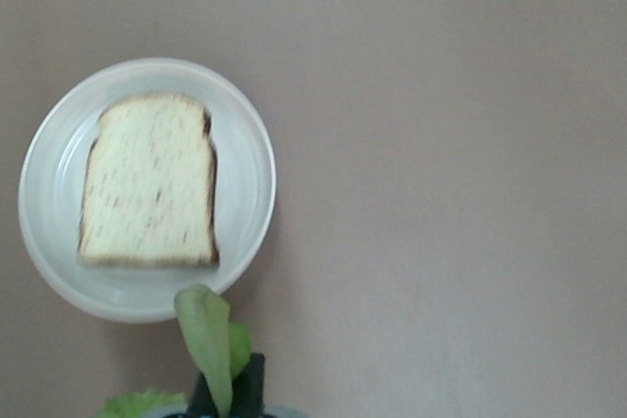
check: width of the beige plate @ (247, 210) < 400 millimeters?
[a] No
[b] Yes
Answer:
[b]
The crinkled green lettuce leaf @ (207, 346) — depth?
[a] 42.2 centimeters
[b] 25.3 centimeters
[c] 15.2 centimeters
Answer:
[c]
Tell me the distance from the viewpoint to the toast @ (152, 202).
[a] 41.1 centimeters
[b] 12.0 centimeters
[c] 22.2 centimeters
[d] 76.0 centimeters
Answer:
[a]
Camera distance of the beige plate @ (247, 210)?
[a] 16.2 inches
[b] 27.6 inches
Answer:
[a]
